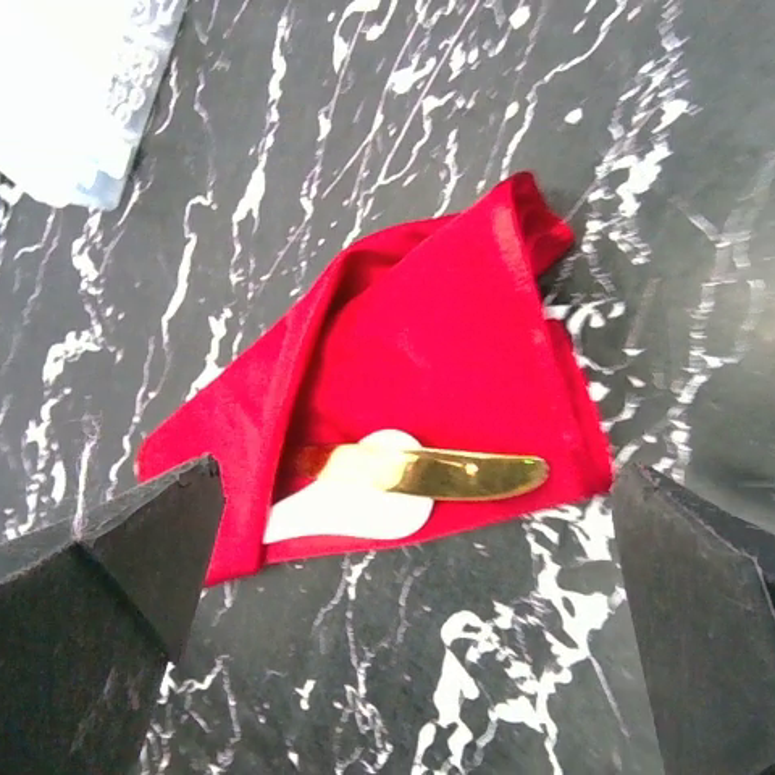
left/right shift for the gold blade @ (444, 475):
right by 7 mm
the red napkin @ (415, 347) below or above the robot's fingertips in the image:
above
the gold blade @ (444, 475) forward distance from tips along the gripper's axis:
64 mm
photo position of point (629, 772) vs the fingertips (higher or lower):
lower
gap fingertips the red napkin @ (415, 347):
119 mm
